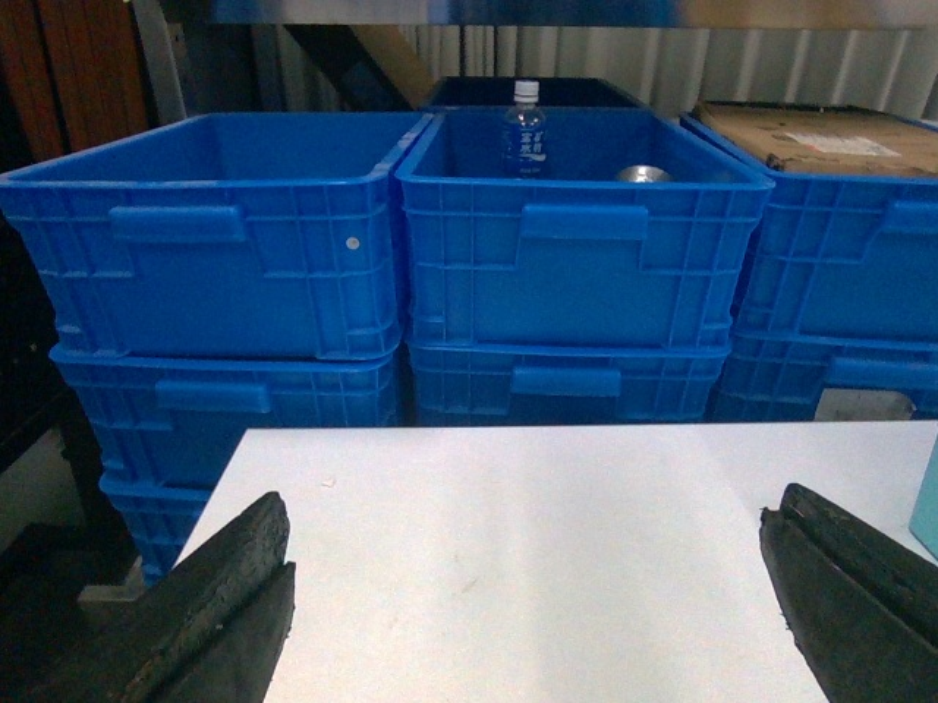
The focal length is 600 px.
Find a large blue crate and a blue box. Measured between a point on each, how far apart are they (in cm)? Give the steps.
Large blue crate: pixel (578, 257), depth ≈ 51.7 cm
Blue box: pixel (170, 418), depth ≈ 56.0 cm
Difference across the image ≈ 40.5 cm
Depth difference = 56.0 - 51.7 = 4.3 cm
Total distance = √(difference across the image² + depth difference²) = √(40.5² + 4.3²) = 40.7 cm
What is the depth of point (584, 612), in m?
0.375
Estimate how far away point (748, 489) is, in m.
0.474
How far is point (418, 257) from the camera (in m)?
0.524
